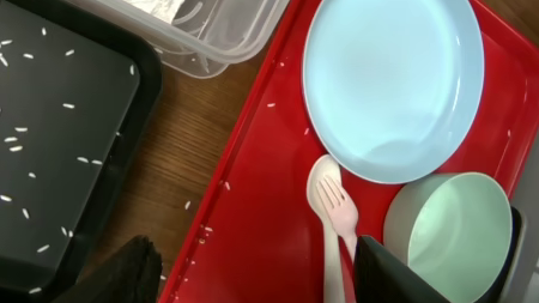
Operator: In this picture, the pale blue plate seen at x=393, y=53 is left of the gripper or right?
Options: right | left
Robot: right
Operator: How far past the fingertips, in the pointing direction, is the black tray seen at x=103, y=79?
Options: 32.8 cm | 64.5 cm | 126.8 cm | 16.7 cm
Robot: 16.7 cm
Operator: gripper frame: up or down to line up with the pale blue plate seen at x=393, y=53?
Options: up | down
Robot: down
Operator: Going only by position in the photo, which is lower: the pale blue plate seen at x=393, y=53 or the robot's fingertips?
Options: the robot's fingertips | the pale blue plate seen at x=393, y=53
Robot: the robot's fingertips
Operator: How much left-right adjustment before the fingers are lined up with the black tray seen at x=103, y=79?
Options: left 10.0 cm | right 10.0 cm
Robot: left 10.0 cm
